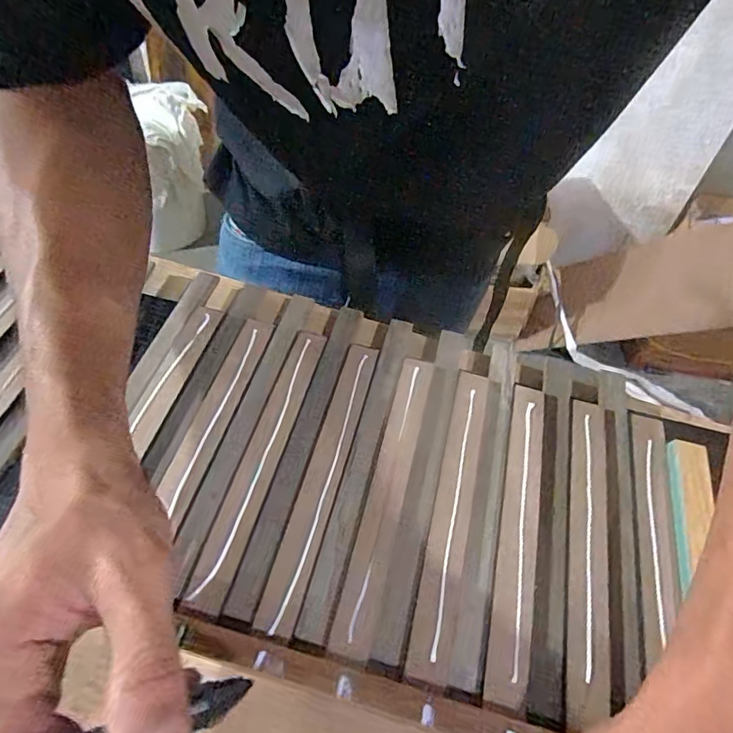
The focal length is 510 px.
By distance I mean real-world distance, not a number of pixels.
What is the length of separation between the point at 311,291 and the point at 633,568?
386 mm

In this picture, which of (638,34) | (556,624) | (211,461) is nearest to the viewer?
(638,34)

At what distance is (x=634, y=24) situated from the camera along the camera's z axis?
224mm

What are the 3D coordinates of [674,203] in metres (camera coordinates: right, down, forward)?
(0.886, -0.472, 1.438)

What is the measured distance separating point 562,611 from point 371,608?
96mm

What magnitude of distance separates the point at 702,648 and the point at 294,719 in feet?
0.57

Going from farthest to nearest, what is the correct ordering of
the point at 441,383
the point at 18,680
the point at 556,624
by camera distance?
the point at 441,383 → the point at 556,624 → the point at 18,680

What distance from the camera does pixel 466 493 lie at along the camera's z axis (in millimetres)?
286

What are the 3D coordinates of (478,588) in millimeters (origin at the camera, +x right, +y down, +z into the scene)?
(56, 111, 263)

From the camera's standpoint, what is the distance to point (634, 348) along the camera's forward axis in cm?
146.3

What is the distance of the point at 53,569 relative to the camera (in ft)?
0.55

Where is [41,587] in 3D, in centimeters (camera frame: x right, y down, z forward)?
(-10.1, 6.8, 16.3)

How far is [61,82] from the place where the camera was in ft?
0.89

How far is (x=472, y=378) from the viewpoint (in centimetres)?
32.9

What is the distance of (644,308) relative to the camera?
1359 mm

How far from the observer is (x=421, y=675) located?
238 mm

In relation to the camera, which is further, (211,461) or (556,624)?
(211,461)

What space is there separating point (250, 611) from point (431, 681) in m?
0.09

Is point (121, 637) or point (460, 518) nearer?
point (121, 637)

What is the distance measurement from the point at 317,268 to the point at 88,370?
335 millimetres

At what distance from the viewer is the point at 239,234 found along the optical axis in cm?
54.5

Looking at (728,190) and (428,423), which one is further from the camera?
(728,190)

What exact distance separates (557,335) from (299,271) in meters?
1.08
